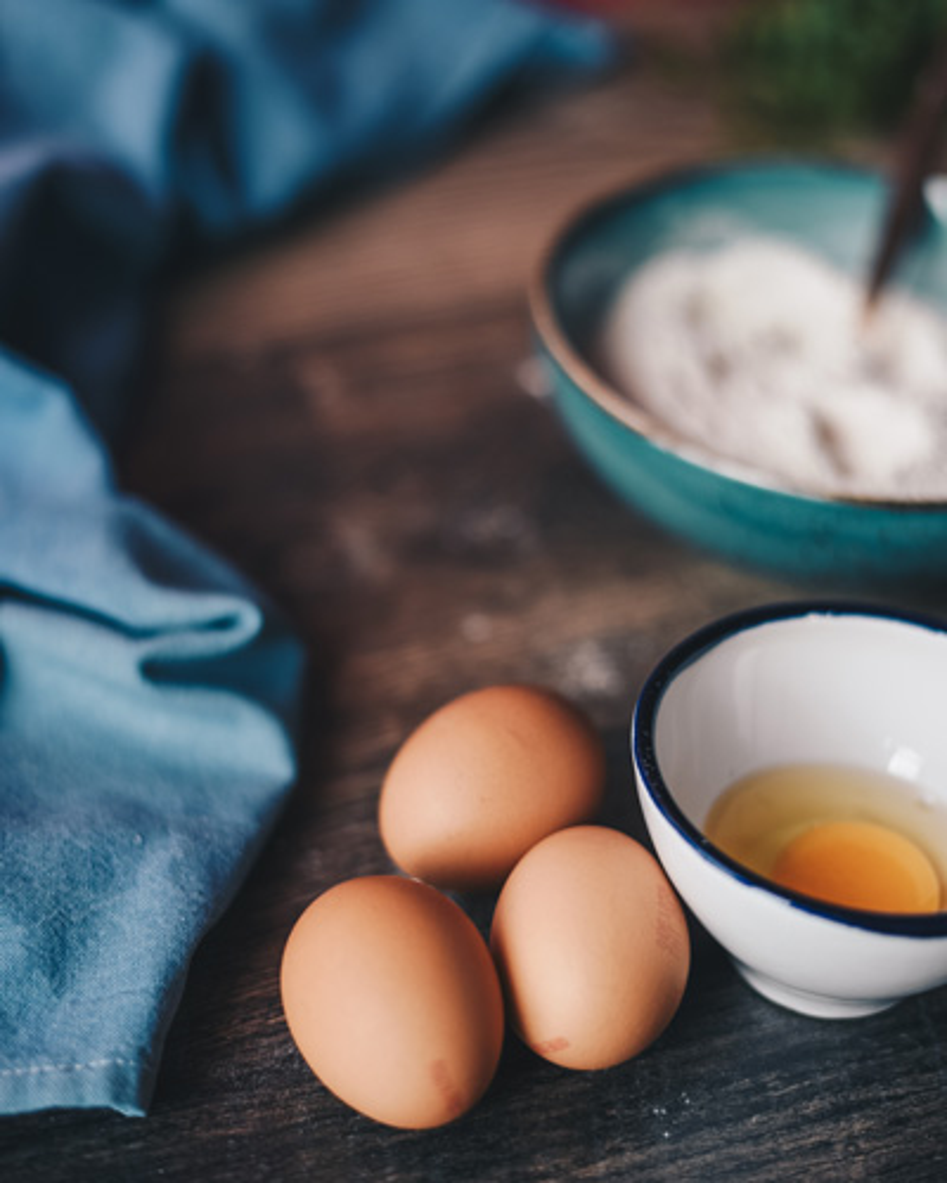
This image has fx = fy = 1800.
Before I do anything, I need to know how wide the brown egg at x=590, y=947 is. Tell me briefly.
Something like 43 mm.

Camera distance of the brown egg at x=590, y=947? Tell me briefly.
I'd estimate 390 mm.

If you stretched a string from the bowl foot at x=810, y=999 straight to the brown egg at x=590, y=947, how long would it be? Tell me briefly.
58 mm

